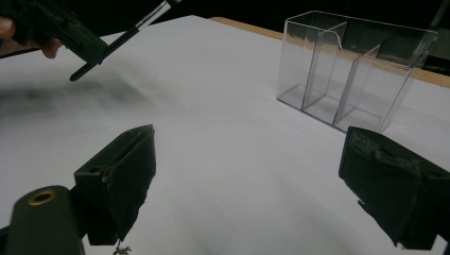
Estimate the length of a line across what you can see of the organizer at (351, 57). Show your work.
Physical span ≈ 12.2 cm
Opposite edges: (344, 131), (363, 19)
Span in pixels = √((363 - 344)² + (131 - 19)²) = 114 px
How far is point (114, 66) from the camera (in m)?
0.41
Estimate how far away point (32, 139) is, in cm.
26.3
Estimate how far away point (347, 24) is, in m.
0.26
